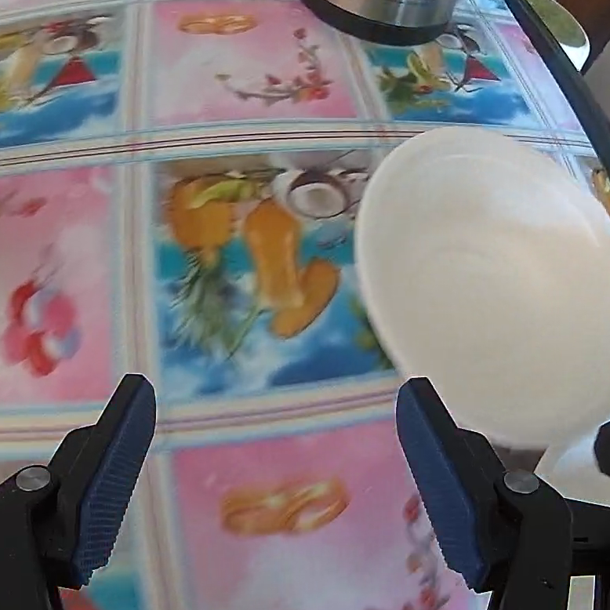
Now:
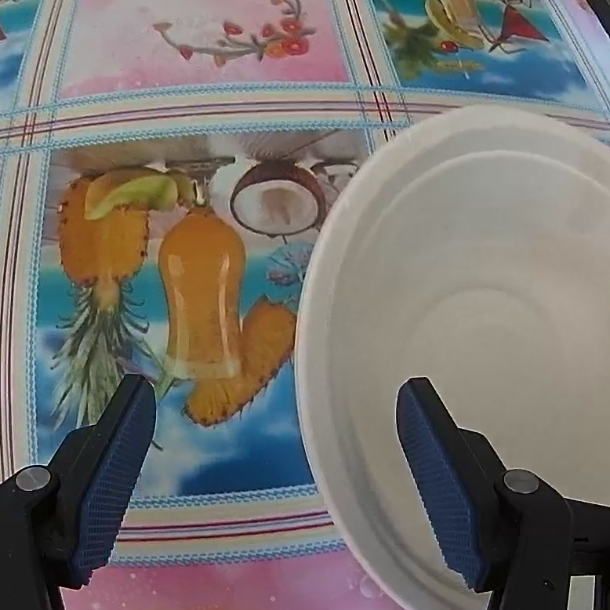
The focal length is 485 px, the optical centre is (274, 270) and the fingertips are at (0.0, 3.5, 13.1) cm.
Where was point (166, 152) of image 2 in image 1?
[240, 165]
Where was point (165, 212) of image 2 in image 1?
[244, 203]
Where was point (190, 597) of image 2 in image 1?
[280, 464]
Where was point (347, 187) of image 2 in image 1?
[364, 188]
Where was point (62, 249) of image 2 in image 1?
[173, 228]
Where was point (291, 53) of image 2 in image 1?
[316, 98]
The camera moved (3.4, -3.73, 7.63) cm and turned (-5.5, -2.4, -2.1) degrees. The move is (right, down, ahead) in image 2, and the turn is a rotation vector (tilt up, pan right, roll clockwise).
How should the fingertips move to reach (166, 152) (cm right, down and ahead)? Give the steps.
In image 1: (240, 165)
Lens distortion: small
Without the rotation = (240, 165) rotated by (5.5, 2.4, 2.1) degrees = (265, 114)
Disparity in x = 265 - 166 = 99 px
Pixels from centre = 265 - 274 = -9 px
Depth = (focal length × move right - pixels from centre × move ahead) / disparity = (485 × 3.4 - (-9) × 7.63) / 99 = (1649 - (-68.67)) / 99 = 1717.67 / 99 = 17.4 cm
Right of the camera ≈ -4.0 cm
Down from the camera ≈ -4.4 cm
From the fingertips = (right, down, depth) - fingertips = (-4.0, -4.4, 17.4) - (0.0, 3.5, 13.1) = (-4.0, -7.9, 4.3) cm
Is that point where the fingertips would close? no
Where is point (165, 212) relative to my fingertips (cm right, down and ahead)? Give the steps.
In image 1: (244, 203)
Lens distortion: small
Without the rotation = (244, 203) rotated by (5.5, 2.4, 2.1) degrees = (267, 154)
Disparity in x = 267 - 165 = 102 px
Pixels from centre = 267 - 274 = -7 px
Depth = (focal length × move right - pixels from centre × move ahead) / disparity = (485 × 3.4 - (-7) × 7.63) / 102 = (1649 - (-53.41)) / 102 = 1702.41 / 102 = 16.7 cm
Right of the camera = (x - centre x) × depth / focal length = (165 - 274) × 16.7 / 485 = -3.8 cm
Down from the camera = (y - centre y) × depth / focal length = (212 - 270) × 16.7 / 485 = -2.0 cm
From the fingertips = (right, down, depth) - fingertips = (-3.8, -2.0, 16.7) - (0.0, 3.5, 13.1) = (-3.8, -5.5, 3.6) cm
Is that point where the fingertips would close? no
